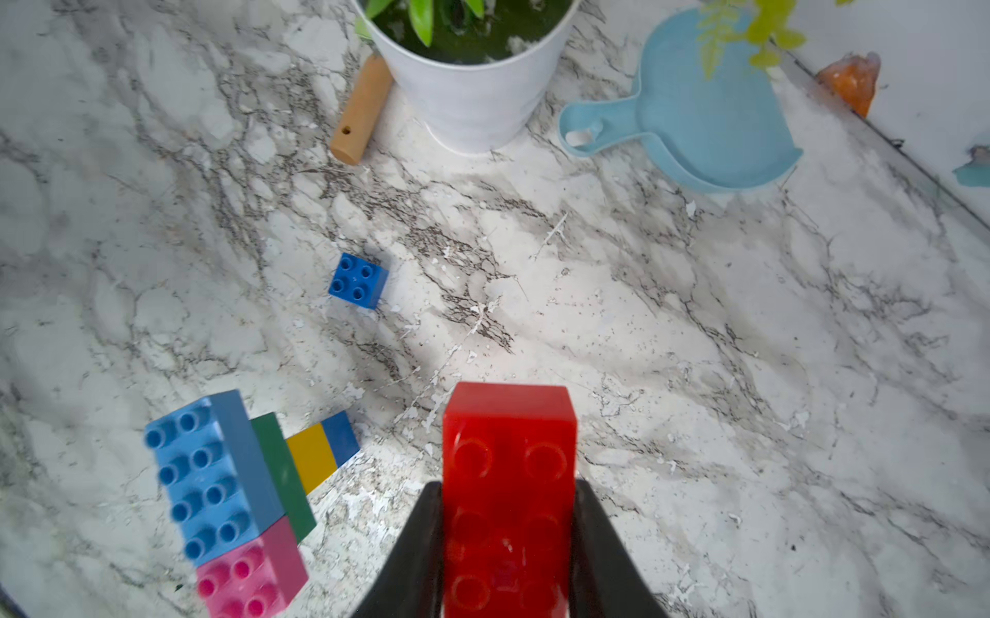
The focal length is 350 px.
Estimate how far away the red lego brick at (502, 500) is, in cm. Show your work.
True span ≈ 3.0 cm
Edge pixels: (443, 500), (574, 500)
Apparent span = 574 - 443 = 131 px
Depth = focal length · true span / apparent span = 350 · 3.0 / 131 = 8.0 cm
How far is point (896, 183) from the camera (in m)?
0.30
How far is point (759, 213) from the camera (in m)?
0.29
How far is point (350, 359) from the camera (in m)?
0.27
